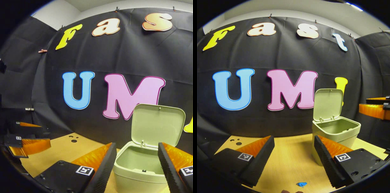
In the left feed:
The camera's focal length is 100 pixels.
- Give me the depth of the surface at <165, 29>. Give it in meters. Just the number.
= 0.379
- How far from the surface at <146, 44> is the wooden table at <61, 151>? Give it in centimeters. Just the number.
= 97.7
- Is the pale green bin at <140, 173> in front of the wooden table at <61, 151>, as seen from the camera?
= yes
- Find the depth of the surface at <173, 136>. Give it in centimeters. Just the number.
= 25.1
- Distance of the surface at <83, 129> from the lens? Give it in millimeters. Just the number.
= 843
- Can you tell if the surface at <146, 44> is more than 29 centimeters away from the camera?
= yes
